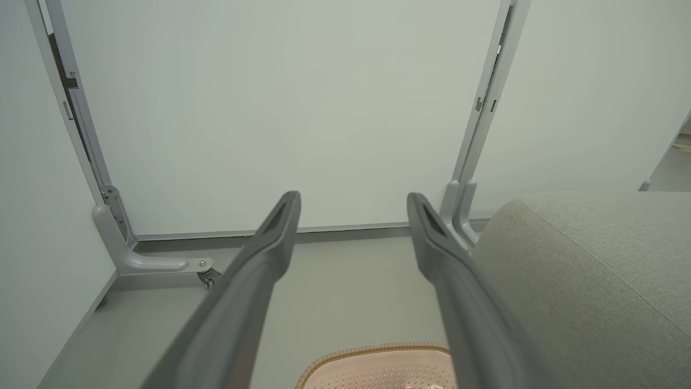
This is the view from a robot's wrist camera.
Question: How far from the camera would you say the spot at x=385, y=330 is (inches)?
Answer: It's roughly 25 inches from the lens.

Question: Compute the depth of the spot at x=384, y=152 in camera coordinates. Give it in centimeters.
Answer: I'd say 76 centimeters.

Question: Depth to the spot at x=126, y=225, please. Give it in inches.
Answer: I'd estimate 27 inches.

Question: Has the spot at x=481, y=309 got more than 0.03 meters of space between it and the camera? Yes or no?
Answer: Yes.

